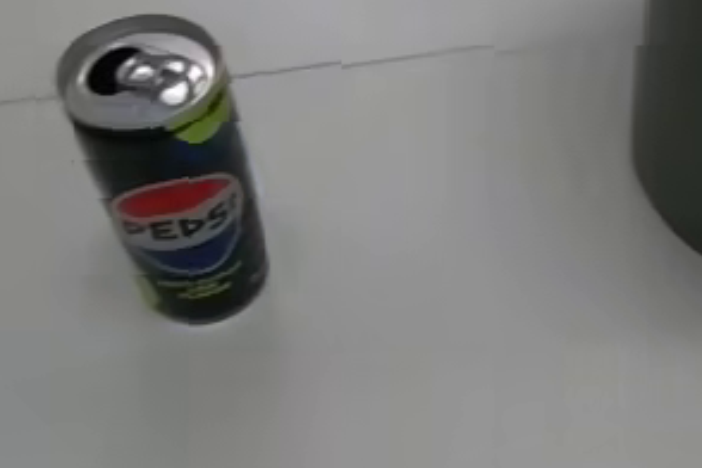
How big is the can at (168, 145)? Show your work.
True size ≈ 11.2 cm
Opposite edges: (118, 19), (235, 312)
Apparent size = sqrt((235 - 118)^2 + (312 - 19)^2) = 315 px
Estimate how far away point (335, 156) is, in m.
0.42
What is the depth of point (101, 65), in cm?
29.4
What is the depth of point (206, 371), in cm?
35.4
